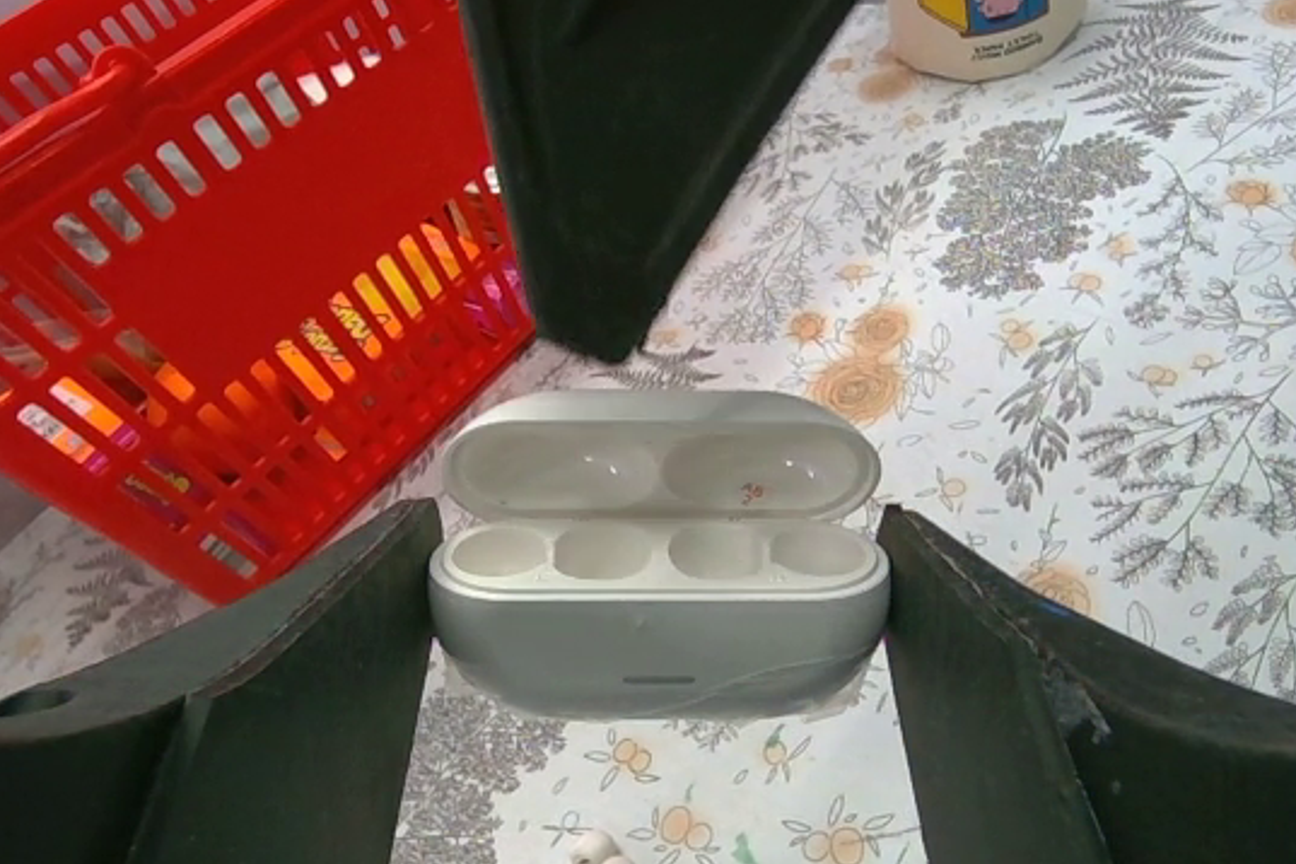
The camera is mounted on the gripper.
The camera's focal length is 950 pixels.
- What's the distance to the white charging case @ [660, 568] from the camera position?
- 131 millimetres
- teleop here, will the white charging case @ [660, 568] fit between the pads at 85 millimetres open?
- yes
